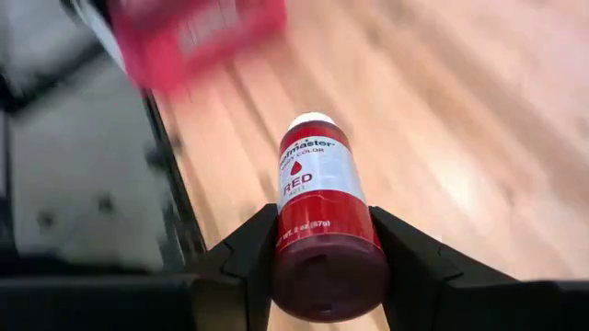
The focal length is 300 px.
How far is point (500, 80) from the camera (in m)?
0.344
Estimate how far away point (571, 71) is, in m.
0.325
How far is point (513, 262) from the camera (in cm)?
28.2
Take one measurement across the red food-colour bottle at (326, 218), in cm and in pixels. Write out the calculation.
Actual span ≈ 2.8 cm
Opposite edges: (278, 215), (372, 221)
Apparent span = √((372 - 278)² + (221 - 215)²) = 94 px
